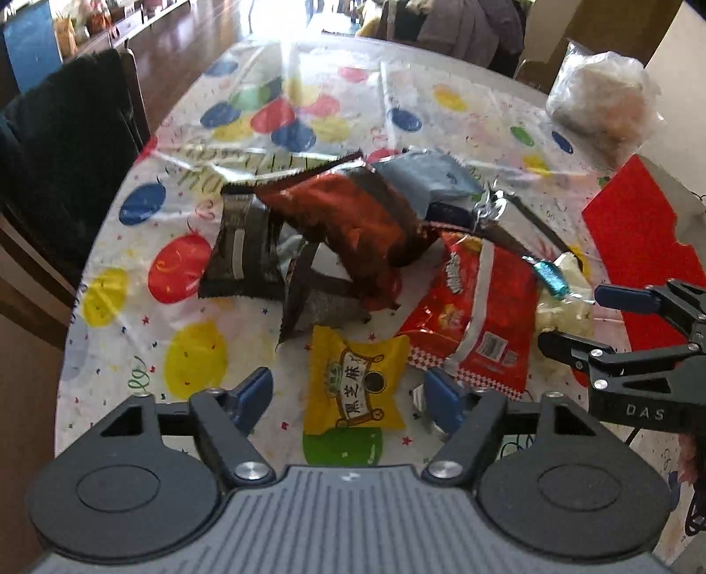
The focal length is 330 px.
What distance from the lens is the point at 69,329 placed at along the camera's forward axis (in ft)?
0.52

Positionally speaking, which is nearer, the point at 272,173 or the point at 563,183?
the point at 272,173

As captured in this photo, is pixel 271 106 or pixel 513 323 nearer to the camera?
pixel 513 323

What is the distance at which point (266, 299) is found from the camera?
0.20 metres

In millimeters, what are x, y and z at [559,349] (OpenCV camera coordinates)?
(127, 33, 169)

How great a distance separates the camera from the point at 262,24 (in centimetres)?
221.7

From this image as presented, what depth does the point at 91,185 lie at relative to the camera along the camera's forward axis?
0.37 m

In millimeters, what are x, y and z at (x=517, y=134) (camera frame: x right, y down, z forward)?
(222, -211, 358)

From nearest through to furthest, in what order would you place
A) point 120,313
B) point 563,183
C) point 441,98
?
point 120,313
point 563,183
point 441,98

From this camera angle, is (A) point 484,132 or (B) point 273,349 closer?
(B) point 273,349

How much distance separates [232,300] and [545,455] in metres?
0.18

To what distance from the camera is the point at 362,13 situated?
1.90 metres

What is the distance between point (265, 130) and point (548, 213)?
11.47 inches

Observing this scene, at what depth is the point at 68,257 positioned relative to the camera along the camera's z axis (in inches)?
14.69

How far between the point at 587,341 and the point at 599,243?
0.676 ft

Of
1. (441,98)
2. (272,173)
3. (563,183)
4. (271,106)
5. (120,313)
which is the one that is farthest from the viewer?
(441,98)

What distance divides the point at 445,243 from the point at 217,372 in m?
0.16

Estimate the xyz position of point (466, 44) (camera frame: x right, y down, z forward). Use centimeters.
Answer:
(62.5, -134.0, 131.1)

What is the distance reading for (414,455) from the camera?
16.8 cm

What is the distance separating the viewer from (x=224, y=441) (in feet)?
0.23

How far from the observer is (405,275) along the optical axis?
21.7cm

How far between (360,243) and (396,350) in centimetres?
6.0

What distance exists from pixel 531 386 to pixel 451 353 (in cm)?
7.5
